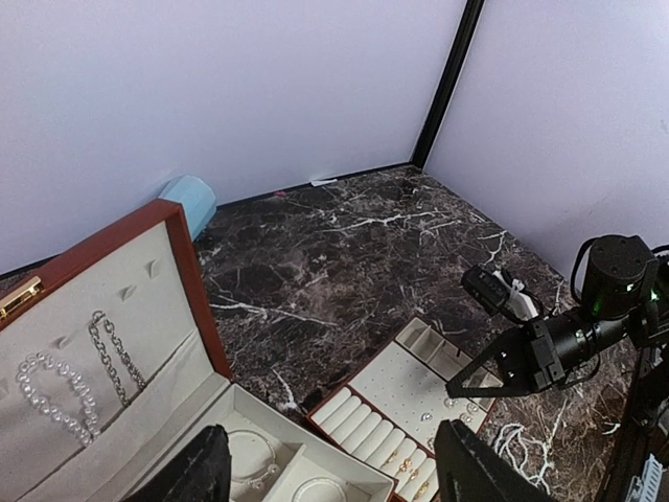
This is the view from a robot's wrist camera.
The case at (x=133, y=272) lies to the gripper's left.
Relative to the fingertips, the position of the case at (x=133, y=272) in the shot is higher.
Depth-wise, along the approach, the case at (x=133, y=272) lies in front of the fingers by 11.9 centimetres.
